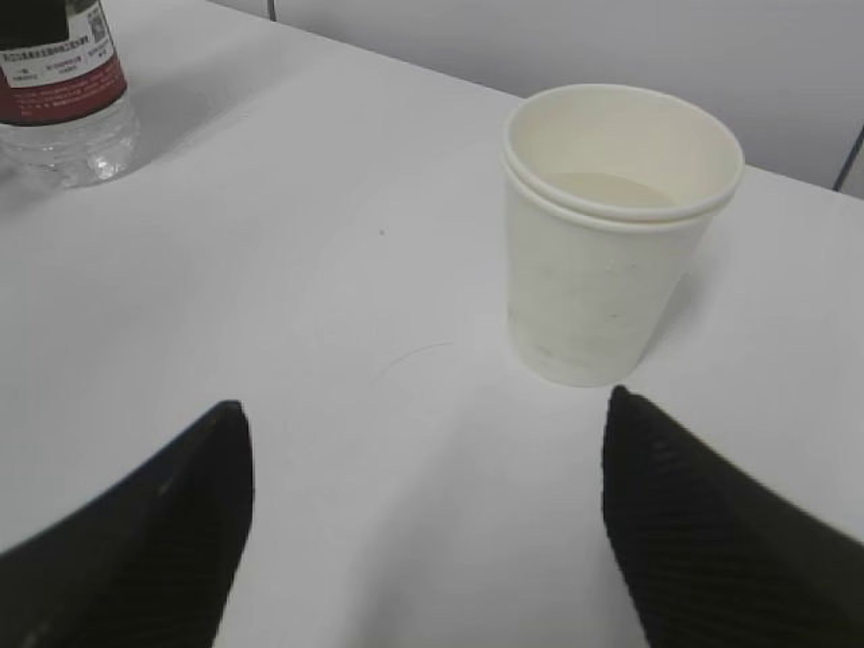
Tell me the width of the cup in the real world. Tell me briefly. The cup: about 59 millimetres.
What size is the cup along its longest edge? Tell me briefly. Roughly 104 millimetres at its longest.
